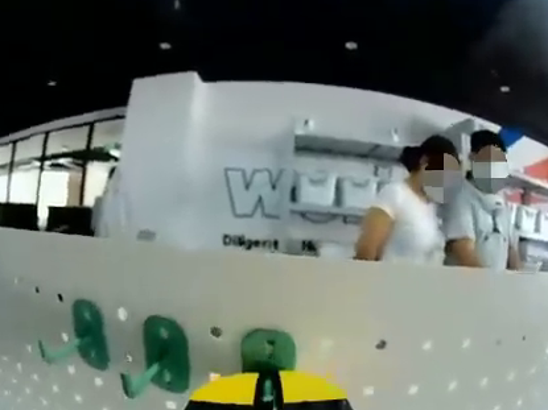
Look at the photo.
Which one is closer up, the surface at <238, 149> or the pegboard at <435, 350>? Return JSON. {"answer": "pegboard at <435, 350>"}
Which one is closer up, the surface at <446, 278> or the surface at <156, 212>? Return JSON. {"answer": "surface at <446, 278>"}
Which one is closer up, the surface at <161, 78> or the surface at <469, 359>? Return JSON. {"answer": "surface at <469, 359>"}
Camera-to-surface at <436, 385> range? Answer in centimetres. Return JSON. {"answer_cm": 10.7}
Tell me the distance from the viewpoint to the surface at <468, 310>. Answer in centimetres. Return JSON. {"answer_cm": 10.9}
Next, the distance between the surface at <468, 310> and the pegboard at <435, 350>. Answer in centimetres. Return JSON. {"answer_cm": 2.6}
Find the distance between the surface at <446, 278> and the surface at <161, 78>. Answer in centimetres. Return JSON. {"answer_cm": 306.3}
